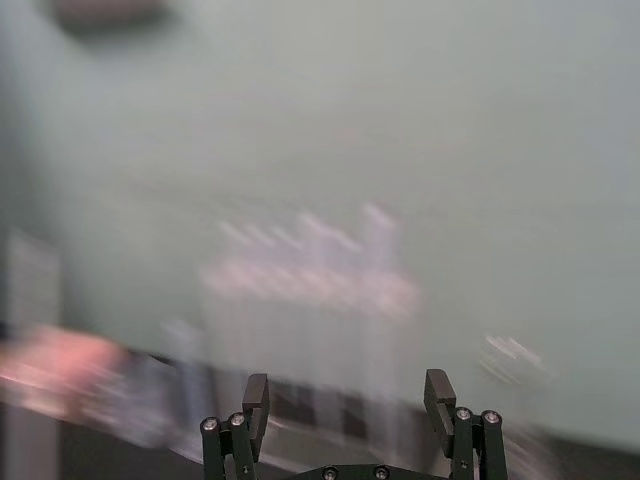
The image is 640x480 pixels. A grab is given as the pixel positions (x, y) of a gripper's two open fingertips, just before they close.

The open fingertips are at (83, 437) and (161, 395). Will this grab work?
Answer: No

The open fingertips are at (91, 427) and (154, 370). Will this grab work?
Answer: Yes

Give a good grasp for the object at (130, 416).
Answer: [[96, 413], [177, 382]]

